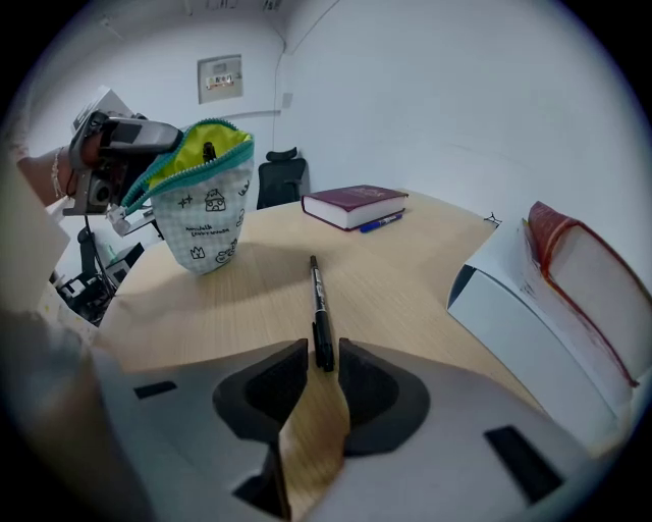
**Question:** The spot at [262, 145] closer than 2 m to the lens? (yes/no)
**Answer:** yes

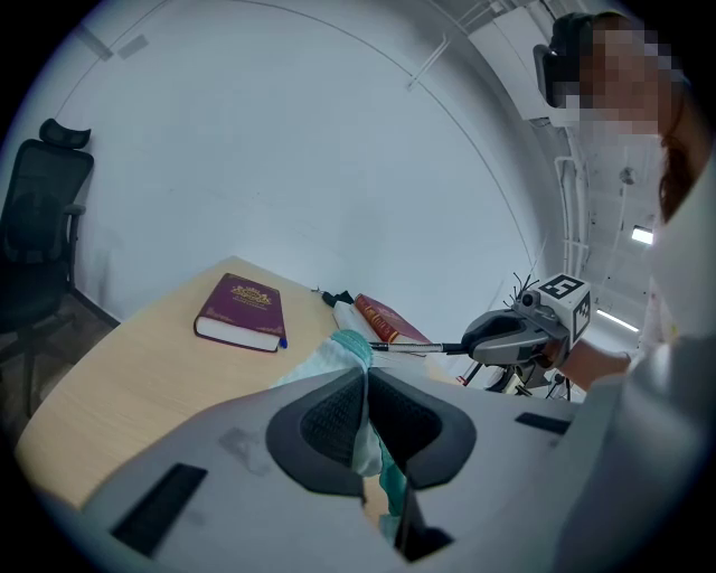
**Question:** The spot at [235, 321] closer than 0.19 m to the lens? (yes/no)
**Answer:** no

